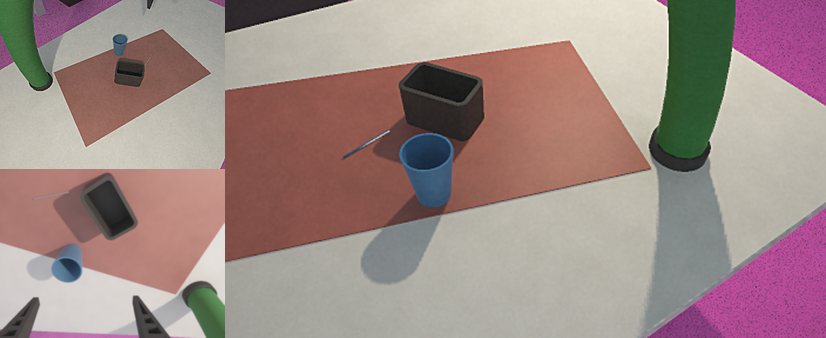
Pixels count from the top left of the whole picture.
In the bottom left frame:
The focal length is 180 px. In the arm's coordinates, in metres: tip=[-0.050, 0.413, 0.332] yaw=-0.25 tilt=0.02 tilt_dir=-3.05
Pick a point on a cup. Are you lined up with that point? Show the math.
Cup: pixel (68, 265)
Spot straight below the gripper: (97, 197)
Error right in the picture ~ -0.075 m
Error up in the picture ~ -0.164 m
Picture right, in the arm's axes = (cos(yaw), sin(yaw)) = (cos(-0.25), sin(-0.25)) = (0.969, -0.247)
Picture up, in the arm's axes = (-sin(yaw), cos(yaw)) = (0.247, 0.969)
Move = error right * picture right + error up * picture up = -0.075 * (0.969, -0.247) + (-0.164) * (0.247, 0.969) = (-0.113, -0.140) m
New position = tip + move = (-0.050, 0.413) + (-0.113, -0.140) = (-0.163, 0.273) m
Length of the move = sqrt((-0.113)**2 + (-0.140)**2) = 0.180 m
Lined up (within 0.02 m)? 0.180 >= 0.02, so no
